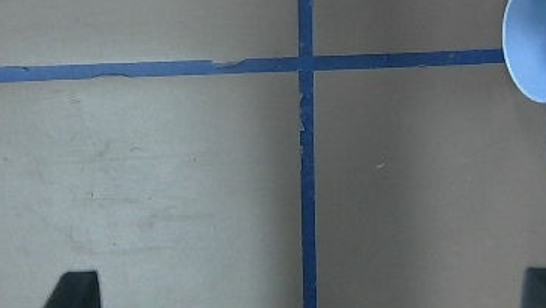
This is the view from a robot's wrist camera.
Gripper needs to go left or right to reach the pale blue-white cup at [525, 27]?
Right, I think.
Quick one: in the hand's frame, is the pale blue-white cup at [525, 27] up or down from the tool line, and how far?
Move 3.2 cm up.
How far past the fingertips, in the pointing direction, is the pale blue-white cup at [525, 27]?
Looks like 31.4 cm.
